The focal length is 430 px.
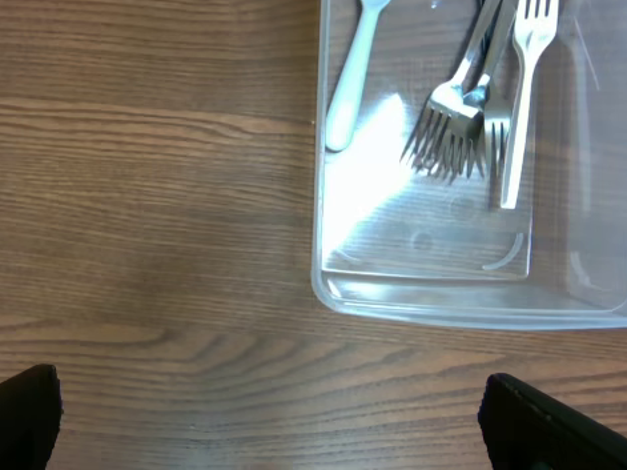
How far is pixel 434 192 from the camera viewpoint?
1.078ft

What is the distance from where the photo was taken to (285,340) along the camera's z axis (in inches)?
12.43

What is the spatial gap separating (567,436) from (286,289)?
251 mm

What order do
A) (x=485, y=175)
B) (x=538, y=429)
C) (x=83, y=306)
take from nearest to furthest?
(x=538, y=429)
(x=83, y=306)
(x=485, y=175)

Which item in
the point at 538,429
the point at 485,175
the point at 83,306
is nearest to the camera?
the point at 538,429

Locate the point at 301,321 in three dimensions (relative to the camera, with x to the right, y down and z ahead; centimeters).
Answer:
(-0.9, 6.3, 31.7)

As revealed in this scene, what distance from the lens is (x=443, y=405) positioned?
0.328 m

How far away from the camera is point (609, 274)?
1.117ft

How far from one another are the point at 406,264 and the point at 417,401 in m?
0.102

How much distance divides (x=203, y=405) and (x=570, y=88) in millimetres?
360

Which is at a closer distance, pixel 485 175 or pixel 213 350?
pixel 213 350

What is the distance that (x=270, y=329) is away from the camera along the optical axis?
31.5 cm

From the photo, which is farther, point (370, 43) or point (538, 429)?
point (370, 43)

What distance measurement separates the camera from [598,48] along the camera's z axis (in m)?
0.342

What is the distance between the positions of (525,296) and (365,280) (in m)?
0.119

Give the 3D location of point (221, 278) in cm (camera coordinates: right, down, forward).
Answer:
(-6.7, 3.2, 31.1)

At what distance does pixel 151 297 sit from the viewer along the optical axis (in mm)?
306

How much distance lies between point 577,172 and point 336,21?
21.2 cm

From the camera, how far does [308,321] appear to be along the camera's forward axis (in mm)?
318

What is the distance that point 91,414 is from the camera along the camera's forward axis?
0.300 meters

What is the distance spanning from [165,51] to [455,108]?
0.218 m

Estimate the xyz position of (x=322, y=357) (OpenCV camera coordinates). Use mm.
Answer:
(6, 90, 319)

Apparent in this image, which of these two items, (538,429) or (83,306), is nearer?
(538,429)
